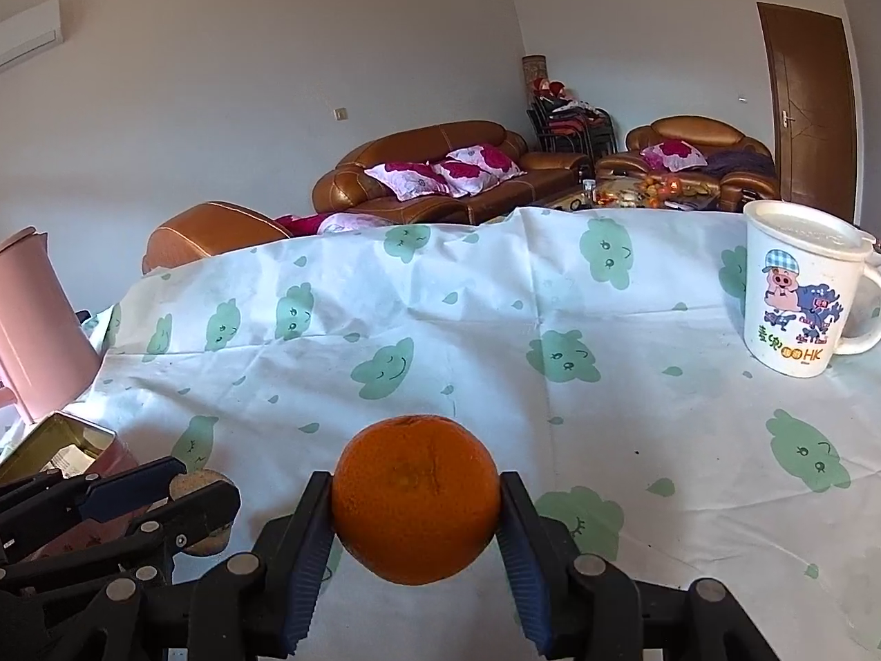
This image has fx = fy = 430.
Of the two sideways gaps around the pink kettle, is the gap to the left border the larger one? No
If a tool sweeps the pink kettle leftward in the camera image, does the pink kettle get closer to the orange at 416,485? No
